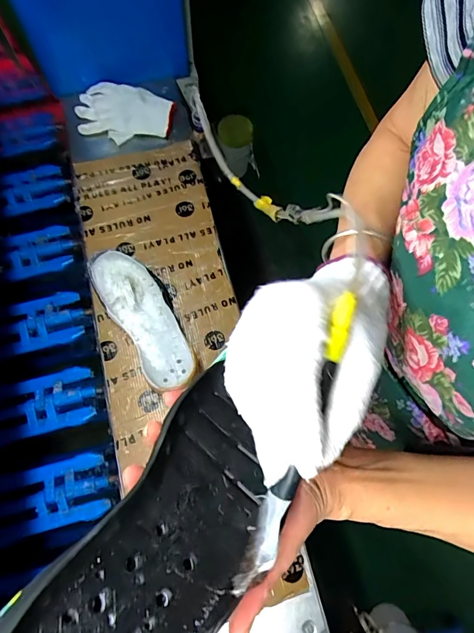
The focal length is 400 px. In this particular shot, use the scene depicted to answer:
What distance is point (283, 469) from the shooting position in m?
0.22

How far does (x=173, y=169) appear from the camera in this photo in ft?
2.57

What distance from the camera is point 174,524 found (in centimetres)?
23.3

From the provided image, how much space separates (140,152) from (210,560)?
0.76 m

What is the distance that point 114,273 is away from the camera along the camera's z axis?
658mm

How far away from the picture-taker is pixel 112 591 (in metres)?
0.20

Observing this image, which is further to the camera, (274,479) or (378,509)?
(378,509)

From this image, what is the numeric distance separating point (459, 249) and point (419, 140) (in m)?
0.08

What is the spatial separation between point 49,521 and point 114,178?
603 millimetres

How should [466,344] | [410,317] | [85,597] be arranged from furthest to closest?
1. [410,317]
2. [466,344]
3. [85,597]

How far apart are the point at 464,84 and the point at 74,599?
0.32 meters

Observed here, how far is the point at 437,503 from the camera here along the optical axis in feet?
0.95

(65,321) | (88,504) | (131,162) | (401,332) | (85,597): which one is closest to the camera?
(85,597)

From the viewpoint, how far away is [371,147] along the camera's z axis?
15.12 inches

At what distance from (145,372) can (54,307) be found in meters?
0.24

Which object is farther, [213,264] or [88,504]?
[213,264]

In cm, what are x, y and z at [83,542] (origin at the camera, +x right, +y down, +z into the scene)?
(-7.5, 11.0, 19.6)

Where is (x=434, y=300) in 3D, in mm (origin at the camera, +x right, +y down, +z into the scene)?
(114, -9, 231)

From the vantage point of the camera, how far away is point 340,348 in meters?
0.22

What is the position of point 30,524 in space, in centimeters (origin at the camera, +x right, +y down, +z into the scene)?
(-31.4, 31.5, 60.9)

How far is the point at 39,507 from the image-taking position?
613 millimetres

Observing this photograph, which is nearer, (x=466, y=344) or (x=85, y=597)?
(x=85, y=597)

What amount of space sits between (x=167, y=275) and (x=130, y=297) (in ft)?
0.30
